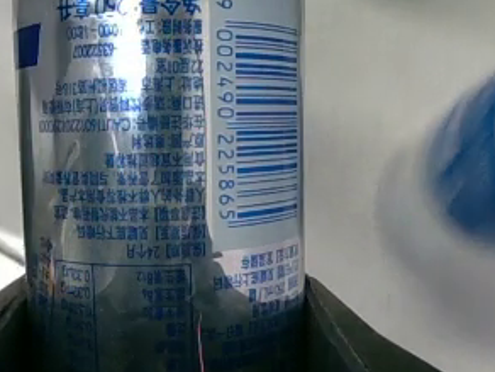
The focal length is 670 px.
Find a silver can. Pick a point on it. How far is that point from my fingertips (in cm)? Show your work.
Where the fingertips would meet: pixel (171, 291), depth ≈ 14.9 cm
Silver can: pixel (160, 43), depth ≈ 10.0 cm
Ahead = object depth − fingertip depth = 10.0 − 14.9 = -4.9 cm
Right of the fingertips ≈ 0.0 cm
Down from the fingertips ≈ -4.3 cm
Straight-line distance = √(ahead² + right² + down²) = √((-4.9)² + 0.0² + (-4.3)²) = 6.5 cm
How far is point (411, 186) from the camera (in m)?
0.348
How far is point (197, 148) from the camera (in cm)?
10.2
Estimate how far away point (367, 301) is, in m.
0.342
